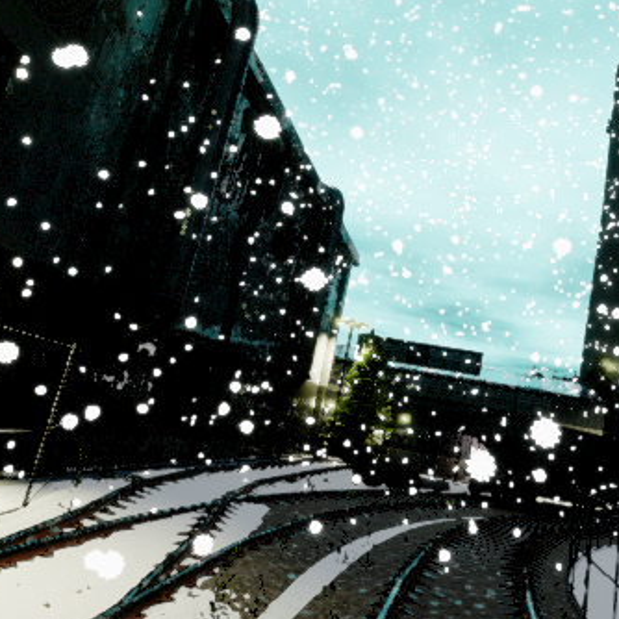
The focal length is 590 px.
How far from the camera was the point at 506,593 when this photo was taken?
35.7 feet

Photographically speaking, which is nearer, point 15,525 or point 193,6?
point 15,525

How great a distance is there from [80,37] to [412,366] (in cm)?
3917

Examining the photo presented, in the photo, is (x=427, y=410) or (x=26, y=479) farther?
(x=427, y=410)

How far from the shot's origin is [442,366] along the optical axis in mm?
50206

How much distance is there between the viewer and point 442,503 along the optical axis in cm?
2383

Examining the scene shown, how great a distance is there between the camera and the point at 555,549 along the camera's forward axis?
18.0 meters

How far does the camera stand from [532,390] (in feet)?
147

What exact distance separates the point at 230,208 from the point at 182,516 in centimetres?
1524

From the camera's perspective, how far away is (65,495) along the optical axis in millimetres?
13575

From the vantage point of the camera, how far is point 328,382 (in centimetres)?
4908

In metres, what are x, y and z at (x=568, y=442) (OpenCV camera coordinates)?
(13.66, 6.84, 30.05)

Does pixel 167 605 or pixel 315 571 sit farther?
pixel 315 571

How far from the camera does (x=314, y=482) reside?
26.1 metres

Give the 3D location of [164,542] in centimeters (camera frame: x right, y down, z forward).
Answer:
(-232, 383, 1070)

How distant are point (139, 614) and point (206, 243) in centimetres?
1814

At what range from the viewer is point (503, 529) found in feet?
66.6

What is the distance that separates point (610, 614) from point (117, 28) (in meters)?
18.5

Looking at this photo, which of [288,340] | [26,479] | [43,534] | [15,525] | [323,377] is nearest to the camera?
[43,534]

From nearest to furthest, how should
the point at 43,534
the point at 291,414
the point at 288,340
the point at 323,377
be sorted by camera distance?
the point at 43,534
the point at 288,340
the point at 291,414
the point at 323,377

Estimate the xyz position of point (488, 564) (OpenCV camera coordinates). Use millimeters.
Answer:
(4200, 5789, 13672)

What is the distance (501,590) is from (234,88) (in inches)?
646

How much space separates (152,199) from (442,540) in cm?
1348
